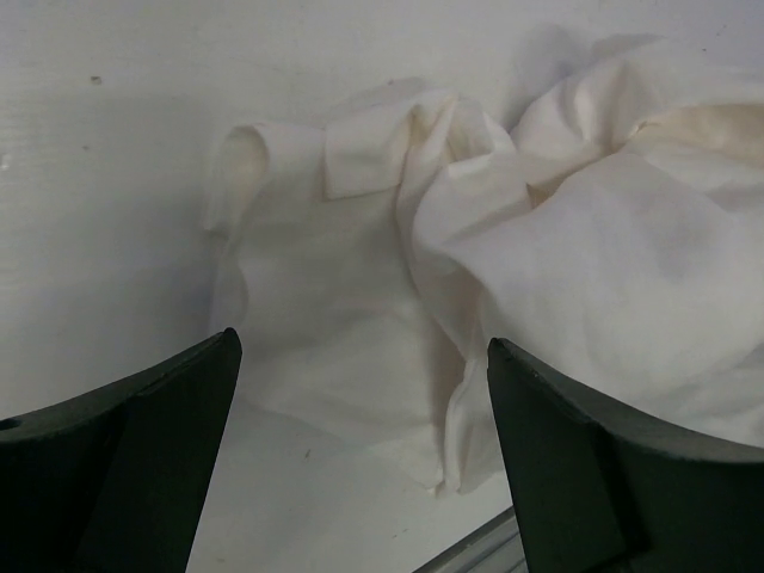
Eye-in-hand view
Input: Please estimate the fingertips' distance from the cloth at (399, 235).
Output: Approx. 99 mm.
